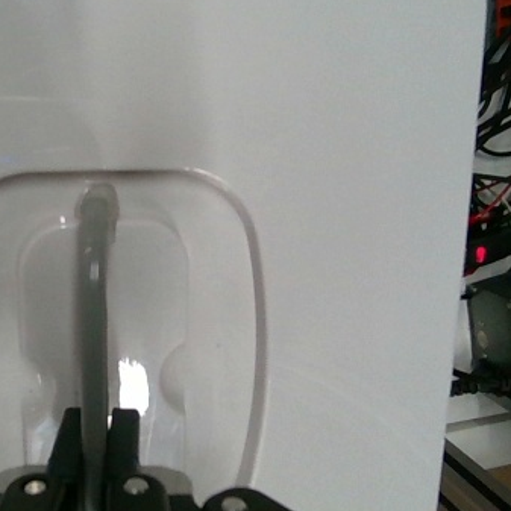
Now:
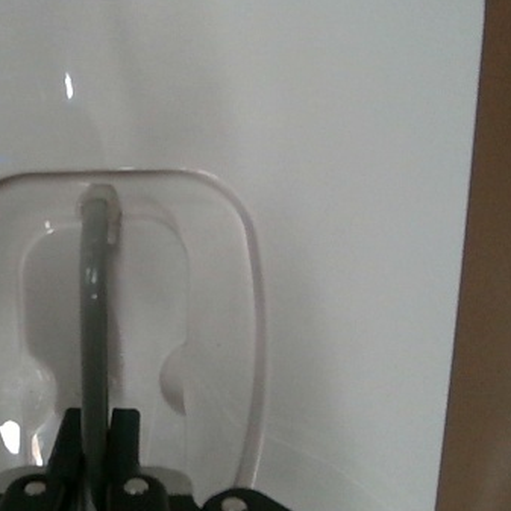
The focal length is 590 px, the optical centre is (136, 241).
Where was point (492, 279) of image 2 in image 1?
hidden
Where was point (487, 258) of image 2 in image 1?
hidden
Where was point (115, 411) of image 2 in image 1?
on the gripper
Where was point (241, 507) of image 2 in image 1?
on the gripper
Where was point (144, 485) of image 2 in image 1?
on the gripper
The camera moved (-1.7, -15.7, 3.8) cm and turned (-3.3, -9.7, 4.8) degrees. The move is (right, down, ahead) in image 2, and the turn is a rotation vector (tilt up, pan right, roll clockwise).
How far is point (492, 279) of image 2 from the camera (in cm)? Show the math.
In image 1: hidden, so can't triangulate
Estimated depth ≈ 41.3 cm
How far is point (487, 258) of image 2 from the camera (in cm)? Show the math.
In image 1: hidden, so can't triangulate
Estimated depth ≈ 40.9 cm
